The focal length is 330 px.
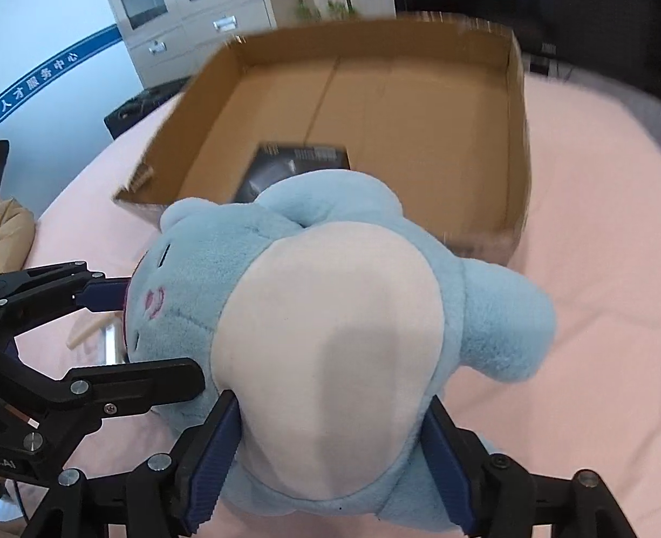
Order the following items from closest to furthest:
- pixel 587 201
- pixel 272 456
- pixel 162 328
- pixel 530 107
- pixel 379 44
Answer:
pixel 272 456 < pixel 162 328 < pixel 587 201 < pixel 379 44 < pixel 530 107

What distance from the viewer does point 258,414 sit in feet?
0.32

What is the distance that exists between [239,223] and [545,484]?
13.7 cm

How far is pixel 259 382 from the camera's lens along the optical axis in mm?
99

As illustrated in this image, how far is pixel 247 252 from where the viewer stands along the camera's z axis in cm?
11.8

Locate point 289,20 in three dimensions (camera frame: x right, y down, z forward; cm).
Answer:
(-15.5, -98.3, 102.9)

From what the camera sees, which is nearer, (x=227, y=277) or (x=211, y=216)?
(x=227, y=277)

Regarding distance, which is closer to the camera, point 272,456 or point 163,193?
point 272,456

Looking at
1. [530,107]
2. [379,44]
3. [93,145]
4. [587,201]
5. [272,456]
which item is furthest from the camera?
[93,145]

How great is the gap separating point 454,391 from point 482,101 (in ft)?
1.11

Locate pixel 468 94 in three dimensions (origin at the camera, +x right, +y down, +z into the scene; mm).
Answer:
(172, -225, 354)

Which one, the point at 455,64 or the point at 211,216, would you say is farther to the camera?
the point at 455,64

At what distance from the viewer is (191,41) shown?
1.05m

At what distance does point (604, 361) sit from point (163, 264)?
32.4cm

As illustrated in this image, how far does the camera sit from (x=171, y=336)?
0.12 metres

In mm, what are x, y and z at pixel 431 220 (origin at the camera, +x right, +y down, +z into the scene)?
(98, -49, 311)

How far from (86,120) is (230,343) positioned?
66.41 inches

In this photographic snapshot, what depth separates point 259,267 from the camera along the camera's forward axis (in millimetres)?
111

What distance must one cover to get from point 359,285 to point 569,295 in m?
0.26

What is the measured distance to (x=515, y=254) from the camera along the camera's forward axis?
0.29 metres

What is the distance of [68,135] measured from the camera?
1085 mm

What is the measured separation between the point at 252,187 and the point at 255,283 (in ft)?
0.75

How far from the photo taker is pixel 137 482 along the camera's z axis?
2.23 inches
